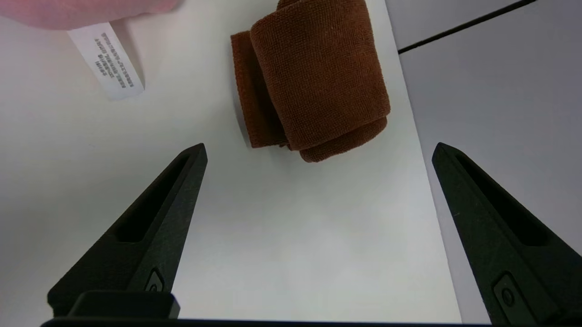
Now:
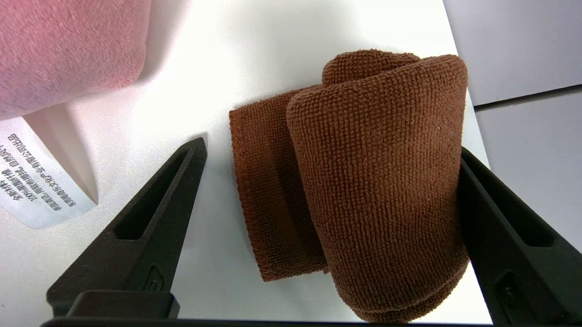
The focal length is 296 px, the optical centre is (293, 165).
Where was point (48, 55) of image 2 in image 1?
out of view
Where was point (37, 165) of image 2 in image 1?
[116, 54]
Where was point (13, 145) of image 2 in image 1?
[104, 39]
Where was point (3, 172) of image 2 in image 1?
[99, 56]
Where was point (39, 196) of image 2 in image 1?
[115, 75]
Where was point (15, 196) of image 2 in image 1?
[103, 72]
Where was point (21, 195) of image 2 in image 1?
[106, 73]
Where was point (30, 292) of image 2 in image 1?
[104, 143]
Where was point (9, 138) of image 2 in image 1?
[102, 35]
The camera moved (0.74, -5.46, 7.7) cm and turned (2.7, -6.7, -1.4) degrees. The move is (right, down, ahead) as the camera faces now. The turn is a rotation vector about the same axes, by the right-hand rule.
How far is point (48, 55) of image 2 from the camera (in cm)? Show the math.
Match in image 1: out of view, so can't triangulate
Depth ≈ 7.4 cm
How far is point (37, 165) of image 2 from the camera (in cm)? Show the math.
Match in image 1: (116, 54)
Lens distortion: small
Corrected for the turn = (116, 54) rotated by (-2.7, 6.7, 1.4) degrees = (165, 72)
Parallax in x = 165 - 37 = 128 px
Pixels from centre = 165 - 293 = -128 px
Depth = (focal length * move right - pixels from centre * move ahead) / parallax = (296 * 0.74 - (-128) * 7.7) / 128 = (219.04 - (-985.6)) / 128 = 1204.64 / 128 = 9.4 cm
